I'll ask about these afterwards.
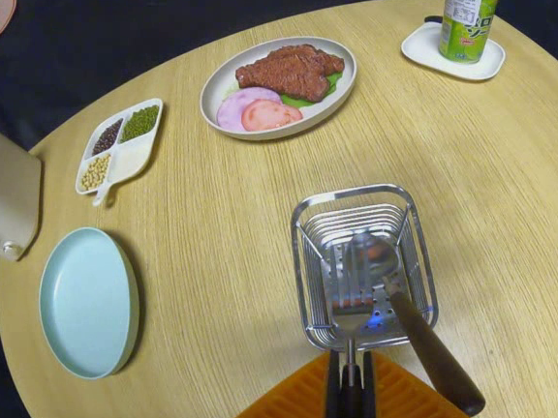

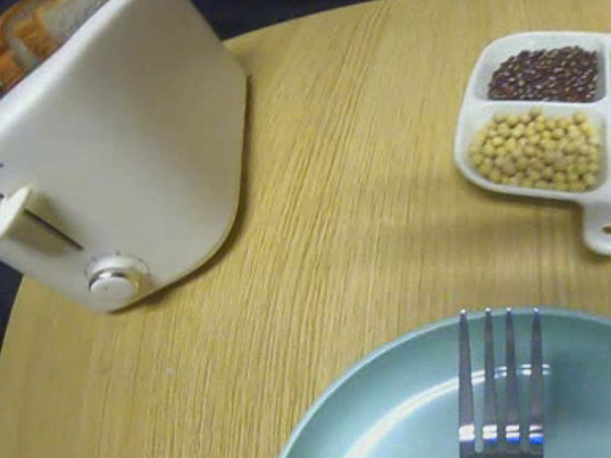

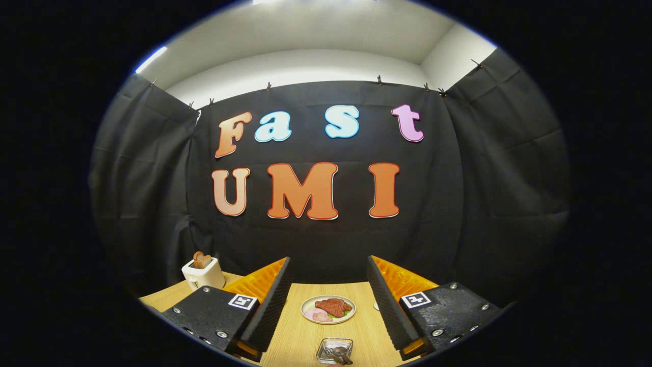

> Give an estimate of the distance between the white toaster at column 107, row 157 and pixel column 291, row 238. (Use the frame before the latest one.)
Straight-line distance, the white toaster at column 107, row 157 to pixel column 291, row 238: 5 inches.
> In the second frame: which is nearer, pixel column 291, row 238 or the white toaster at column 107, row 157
When pixel column 291, row 238 and the white toaster at column 107, row 157 are compared by distance to the camera, the closer is the white toaster at column 107, row 157.
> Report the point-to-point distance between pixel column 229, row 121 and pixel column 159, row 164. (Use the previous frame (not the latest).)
The real-world distance between pixel column 229, row 121 and pixel column 159, row 164 is approximately 4 inches.
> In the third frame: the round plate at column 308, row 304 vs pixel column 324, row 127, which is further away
Of the round plate at column 308, row 304 and pixel column 324, row 127, the one with the larger depth is pixel column 324, row 127.
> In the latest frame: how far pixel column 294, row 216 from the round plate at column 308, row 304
Between pixel column 294, row 216 and the round plate at column 308, row 304, the distance is 21 inches.
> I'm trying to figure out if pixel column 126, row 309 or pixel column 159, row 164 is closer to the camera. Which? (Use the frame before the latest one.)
Of pixel column 126, row 309 and pixel column 159, row 164, the lower depth value goes to pixel column 159, row 164.
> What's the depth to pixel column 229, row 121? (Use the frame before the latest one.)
Pixel column 229, row 121 sits 14 inches from the camera.
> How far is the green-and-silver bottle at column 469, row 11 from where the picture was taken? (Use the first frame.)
Seen from the camera, the green-and-silver bottle at column 469, row 11 lies at a depth of 10 inches.
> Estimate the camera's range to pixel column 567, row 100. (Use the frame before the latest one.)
The distance from the camera to pixel column 567, row 100 is 11 inches.
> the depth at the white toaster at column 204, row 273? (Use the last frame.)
The white toaster at column 204, row 273 appears at a camera distance of 17 inches.
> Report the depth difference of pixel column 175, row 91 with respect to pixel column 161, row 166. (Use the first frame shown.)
Measured from the camera, pixel column 175, row 91 sits behind pixel column 161, row 166 by 3 inches.
